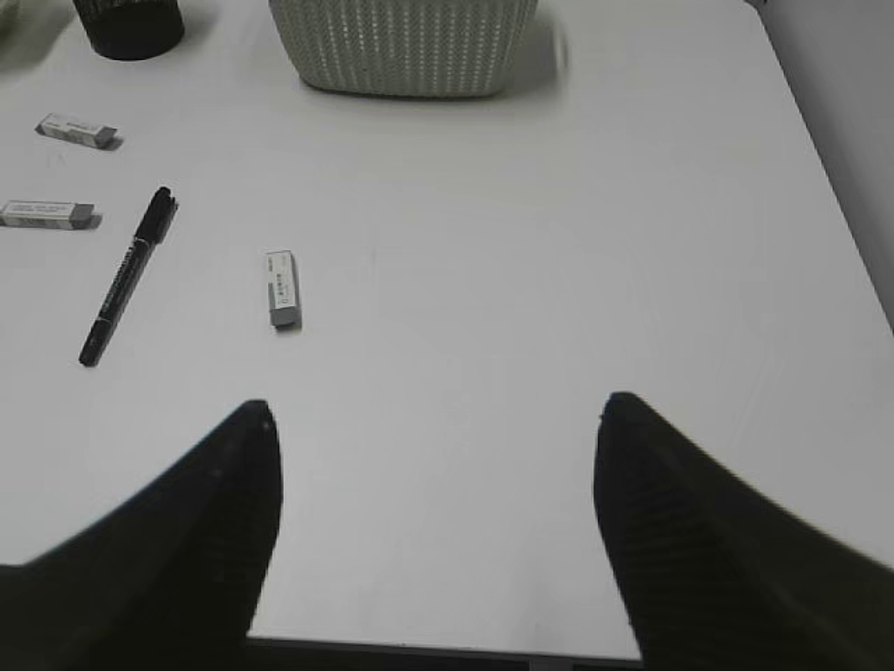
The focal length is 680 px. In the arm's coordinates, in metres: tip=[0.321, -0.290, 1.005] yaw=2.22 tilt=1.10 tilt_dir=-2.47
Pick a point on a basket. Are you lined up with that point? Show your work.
Basket: at (405, 44)
Going straight down, the gripper lands: below the picture
Error right in the picture ≈ -0.025 m
Error up in the picture ≈ 0.402 m
Picture right, in the arm's axes = (cos(yaw), sin(yaw)) = (cos(2.22), sin(2.22)) = (-0.605, 0.797)
Picture up, in the arm's axes = (-sin(yaw), cos(yaw)) = (-0.797, -0.605)
Move = error right * picture right + error up * picture up = -0.025 * (-0.605, 0.797) + 0.402 * (-0.797, -0.605) = (-0.305, -0.263) m
Target = tip + move = (0.321, -0.290) + (-0.305, -0.263) = (0.016, -0.553) m
Distance to move = sqrt((-0.305)^2 + (-0.263)^2) = 0.403 m
Lined up (within 0.02 m)? 0.403 >= 0.02, so no
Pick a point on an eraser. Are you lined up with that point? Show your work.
Eraser: at (281, 288)
Going straight down, the gripper lands: below the picture
Error right in the picture ≈ -0.098 m
Error up in the picture ≈ 0.211 m
Picture right, in the arm's axes = (cos(yaw), sin(yaw)) = (cos(2.22), sin(2.22)) = (-0.605, 0.797)
Picture up, in the arm's axes = (-sin(yaw), cos(yaw)) = (-0.797, -0.605)
Move = error right * picture right + error up * picture up = -0.098 * (-0.605, 0.797) + 0.211 * (-0.797, -0.605) = (-0.109, -0.206) m
Target = tip + move = (0.321, -0.290) + (-0.109, -0.206) = (0.212, -0.496) m
Distance to move = sqrt((-0.109)^2 + (-0.206)^2) = 0.233 m
Lined up (within 0.02 m)? 0.233 >= 0.02, so no
